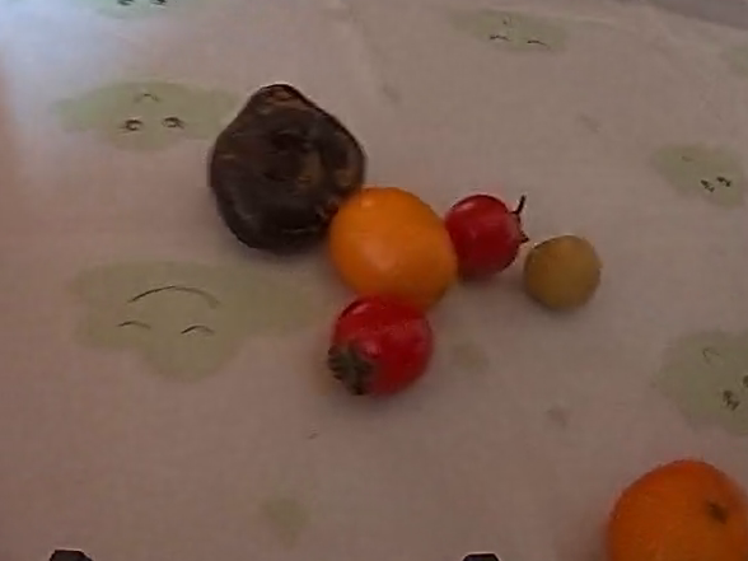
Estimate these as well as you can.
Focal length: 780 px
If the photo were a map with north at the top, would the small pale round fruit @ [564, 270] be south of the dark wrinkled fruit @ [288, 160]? yes
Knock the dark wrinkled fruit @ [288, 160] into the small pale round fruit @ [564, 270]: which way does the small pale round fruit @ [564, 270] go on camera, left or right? right
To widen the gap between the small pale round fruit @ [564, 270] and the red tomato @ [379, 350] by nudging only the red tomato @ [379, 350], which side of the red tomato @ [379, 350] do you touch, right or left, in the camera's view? right
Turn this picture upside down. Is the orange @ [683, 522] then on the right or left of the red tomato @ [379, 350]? left
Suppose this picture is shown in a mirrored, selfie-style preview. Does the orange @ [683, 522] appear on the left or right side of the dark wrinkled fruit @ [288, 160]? left
